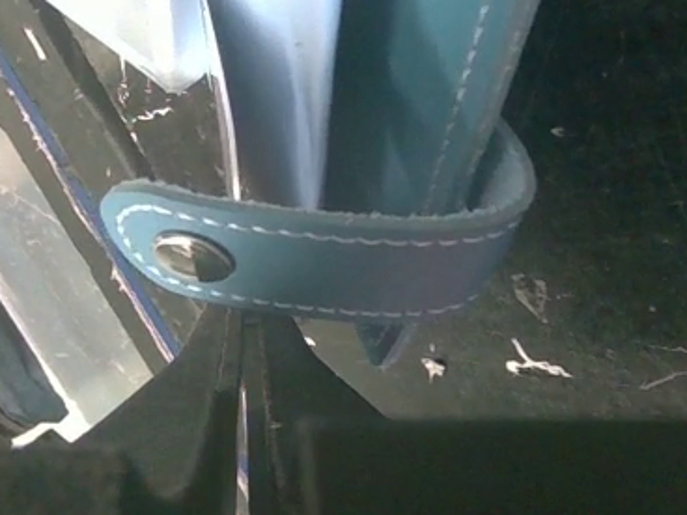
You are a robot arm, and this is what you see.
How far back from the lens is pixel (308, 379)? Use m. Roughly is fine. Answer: ~0.10 m.
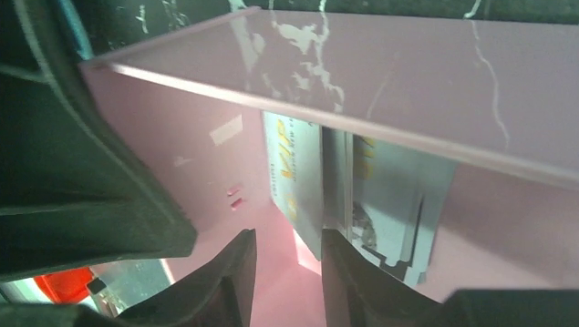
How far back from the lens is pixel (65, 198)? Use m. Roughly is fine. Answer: ~0.12 m.
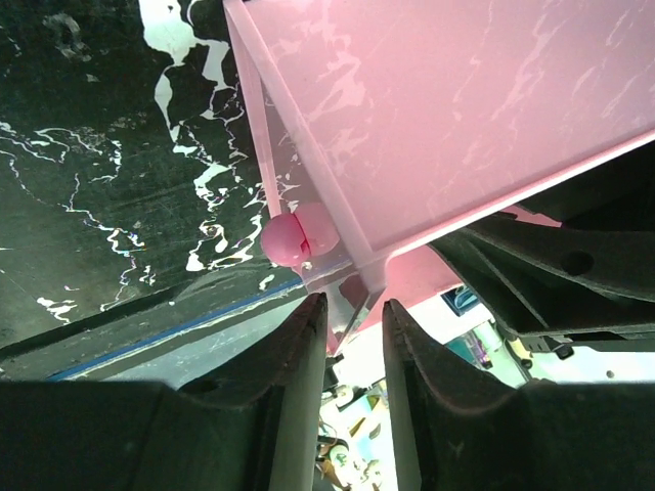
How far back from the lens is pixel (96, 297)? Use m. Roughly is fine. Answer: ~0.22 m.
